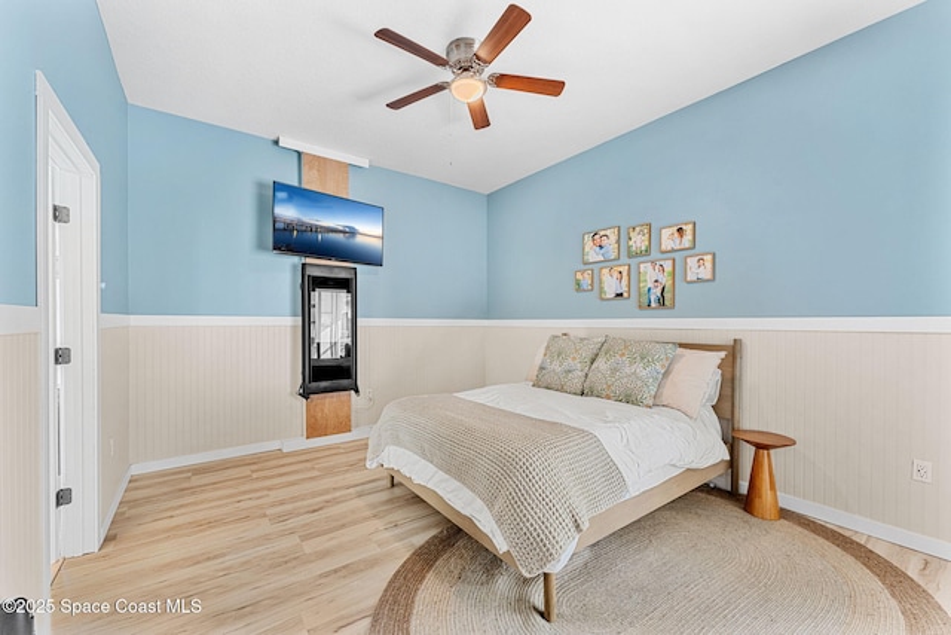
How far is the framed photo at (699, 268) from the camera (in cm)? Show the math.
Endpoints: (684, 268), (715, 268)
Real size ~ 23.5 cm
Size in the image = 715 - 684 = 31 px
Focal length ~ 400 px
Distance = focal length * real size / size in the image = 400 * 23.5 / 31 = 303.2 cm
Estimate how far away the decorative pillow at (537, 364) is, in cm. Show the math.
Endpoints: (544, 340), (529, 382)
Real size ~ 39.9 cm
Size in the image = sqrt((544 - 529)**2 + (382 - 340)**2) = 45 px
Distance = focal length * real size / size in the image = 400 * 39.9 / 45 = 354.7 cm
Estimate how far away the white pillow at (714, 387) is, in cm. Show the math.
Endpoints: (720, 369), (710, 406)
Real size ~ 26.1 cm
Size in the image = sqrt((720 - 710)**2 + (406 - 369)**2) = 38 px
Distance = focal length * real size / size in the image = 400 * 26.1 / 38 = 274.7 cm
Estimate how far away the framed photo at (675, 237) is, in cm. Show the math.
Endpoints: (659, 237), (695, 237)
Real size ~ 27.8 cm
Size in the image = 695 - 659 = 36 px
Distance = focal length * real size / size in the image = 400 * 27.8 / 36 = 308.9 cm
